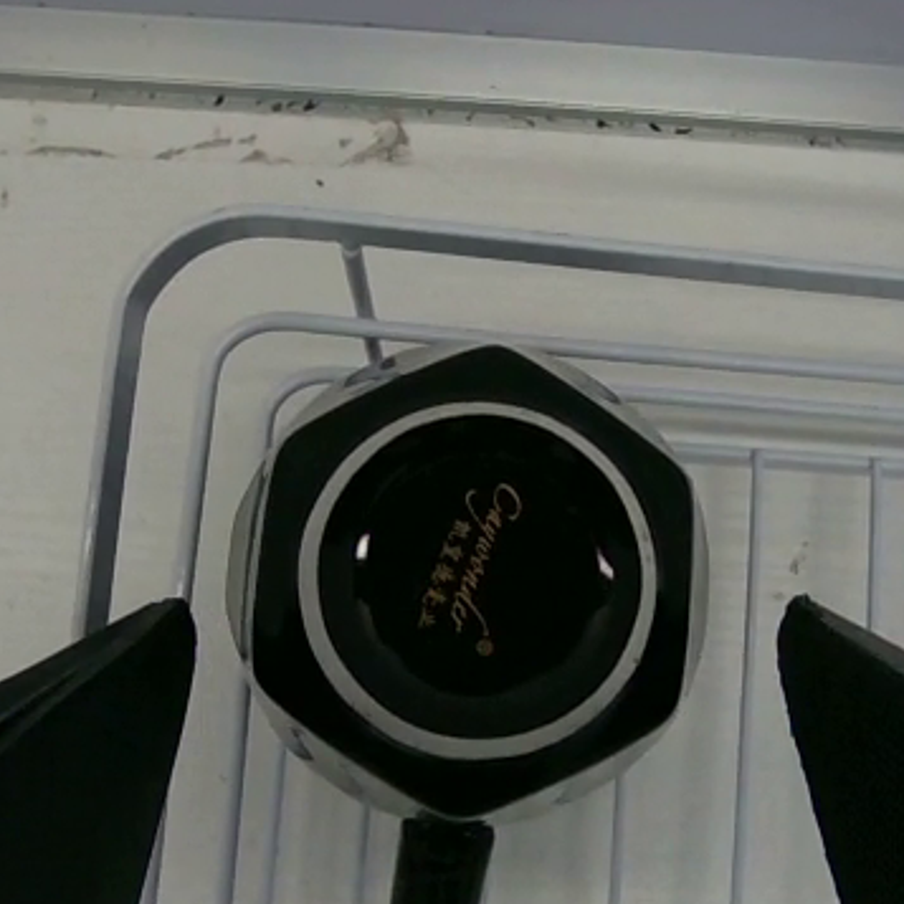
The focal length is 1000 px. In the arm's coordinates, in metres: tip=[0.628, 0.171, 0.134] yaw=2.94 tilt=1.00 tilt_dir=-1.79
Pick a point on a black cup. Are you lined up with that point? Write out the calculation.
Black cup: at (469, 565)
Where the gripper would land, going straight down: (476, 588)
Offset right in the picture ≈ -0.002 m
Offset up in the picture ≈ 0.003 m
Picture right, in the arm's axes = (cos(yaw), sin(yaw)) = (cos(2.94), sin(2.94)) = (-0.980, 0.200)
Picture up, in the arm's axes = (-sin(yaw), cos(yaw)) = (-0.200, -0.980)
Move = offset right * picture right + offset up * picture up = -0.002 * (-0.980, 0.200) + 0.003 * (-0.200, -0.980) = (0.001, -0.003) m
New position = tip + move = (0.628, 0.171) + (0.001, -0.003) = (0.629, 0.168) m
Length of the move = sqrt(0.001^2 + (-0.003)^2) = 0.003 m
Lined up (within 0.02 m)? 0.003 < 0.02, so yes
